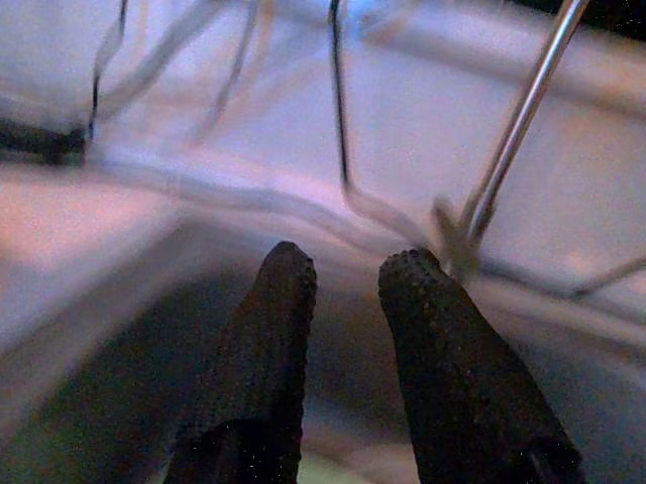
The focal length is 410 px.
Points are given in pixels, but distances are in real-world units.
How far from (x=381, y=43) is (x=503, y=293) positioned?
276 mm

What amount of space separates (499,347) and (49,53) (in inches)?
20.10

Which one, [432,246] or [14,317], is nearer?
[14,317]

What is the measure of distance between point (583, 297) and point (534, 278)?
5.9cm

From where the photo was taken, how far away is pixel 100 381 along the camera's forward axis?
0.740 ft

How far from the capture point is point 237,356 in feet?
0.208

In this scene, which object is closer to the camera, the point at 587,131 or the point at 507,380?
the point at 507,380

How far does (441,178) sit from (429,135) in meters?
0.047

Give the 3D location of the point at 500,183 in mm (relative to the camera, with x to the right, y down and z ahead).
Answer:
(158, -47, 357)

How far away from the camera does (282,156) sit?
430 millimetres

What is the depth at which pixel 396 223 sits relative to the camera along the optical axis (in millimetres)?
432

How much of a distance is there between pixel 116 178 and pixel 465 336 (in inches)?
17.21

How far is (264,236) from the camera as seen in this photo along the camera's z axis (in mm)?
393

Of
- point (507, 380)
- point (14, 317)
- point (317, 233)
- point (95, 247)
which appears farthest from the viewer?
point (317, 233)

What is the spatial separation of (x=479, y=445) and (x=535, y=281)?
17.32 inches

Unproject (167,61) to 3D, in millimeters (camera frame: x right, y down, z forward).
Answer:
(-153, -174, 398)

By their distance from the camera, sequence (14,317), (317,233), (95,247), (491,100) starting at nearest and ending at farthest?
1. (14,317)
2. (95,247)
3. (491,100)
4. (317,233)

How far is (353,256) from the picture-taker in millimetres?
407

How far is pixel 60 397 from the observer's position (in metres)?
0.194

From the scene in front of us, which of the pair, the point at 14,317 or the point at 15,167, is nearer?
the point at 14,317

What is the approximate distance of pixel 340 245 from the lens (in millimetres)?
420

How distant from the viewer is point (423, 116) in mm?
393

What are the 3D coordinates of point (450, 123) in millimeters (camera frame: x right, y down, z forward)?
(126, -110, 393)
